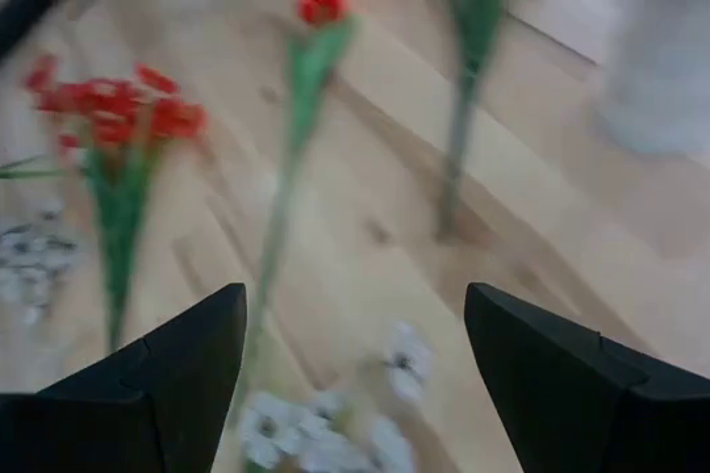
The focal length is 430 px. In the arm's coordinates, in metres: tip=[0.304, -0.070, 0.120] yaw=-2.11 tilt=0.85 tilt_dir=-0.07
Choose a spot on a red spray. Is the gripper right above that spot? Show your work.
Red spray: pixel (112, 112)
Spot straight below the gripper: (460, 354)
Gap right in the image ≈ -0.244 m
Gap up in the image ≈ 0.194 m
Image right, in the arm's axes = (cos(yaw), sin(yaw)) = (cos(-2.11), sin(-2.11)) = (-0.513, -0.858)
Image up, in the arm's axes = (-sin(yaw), cos(yaw)) = (0.858, -0.513)
Move = gap right × image right + gap up × image up = -0.244 × (-0.513, -0.858) + 0.194 × (0.858, -0.513) = (0.292, 0.110) m
Target = tip + move = (0.304, -0.070) + (0.292, 0.110) = (0.596, 0.040) m
Length of the move = √(0.292² + 0.110²) = 0.312 m
Lined up (within 0.02 m)? 0.312 ≥ 0.02, so no
